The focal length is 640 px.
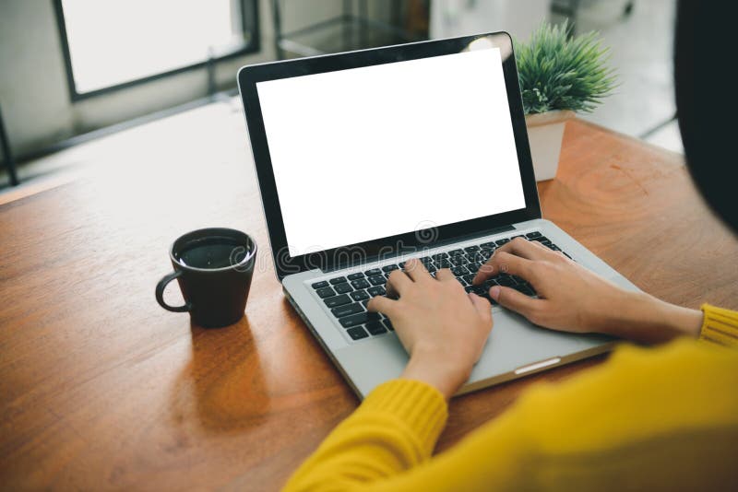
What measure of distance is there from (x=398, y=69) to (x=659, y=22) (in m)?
4.23

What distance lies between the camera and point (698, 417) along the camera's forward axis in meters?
0.33

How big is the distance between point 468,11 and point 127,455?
285 cm

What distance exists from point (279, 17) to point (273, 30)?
122mm

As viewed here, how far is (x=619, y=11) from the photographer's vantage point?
4.41m

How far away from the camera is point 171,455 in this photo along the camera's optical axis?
1.95ft

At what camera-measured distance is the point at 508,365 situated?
68cm

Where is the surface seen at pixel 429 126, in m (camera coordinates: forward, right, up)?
(0.86, 0.08, 0.16)

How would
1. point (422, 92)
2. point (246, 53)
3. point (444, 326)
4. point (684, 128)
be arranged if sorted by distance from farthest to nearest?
point (246, 53) → point (422, 92) → point (444, 326) → point (684, 128)

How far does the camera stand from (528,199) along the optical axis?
0.92 m

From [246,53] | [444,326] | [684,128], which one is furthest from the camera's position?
[246,53]

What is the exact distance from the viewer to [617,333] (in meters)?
0.72

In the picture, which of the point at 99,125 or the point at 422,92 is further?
the point at 99,125

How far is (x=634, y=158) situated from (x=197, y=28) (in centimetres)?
223

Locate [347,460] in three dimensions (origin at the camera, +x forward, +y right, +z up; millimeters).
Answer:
(532, -18, -177)

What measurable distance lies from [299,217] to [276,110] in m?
0.13

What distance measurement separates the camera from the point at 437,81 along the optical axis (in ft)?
2.83

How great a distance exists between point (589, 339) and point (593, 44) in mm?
507

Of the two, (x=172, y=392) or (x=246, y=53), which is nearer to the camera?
(x=172, y=392)

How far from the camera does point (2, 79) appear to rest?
2330 millimetres

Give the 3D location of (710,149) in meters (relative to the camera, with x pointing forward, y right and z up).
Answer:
(0.42, 0.22, 0.06)

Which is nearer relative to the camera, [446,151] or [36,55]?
[446,151]

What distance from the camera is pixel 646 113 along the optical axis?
3.18 metres
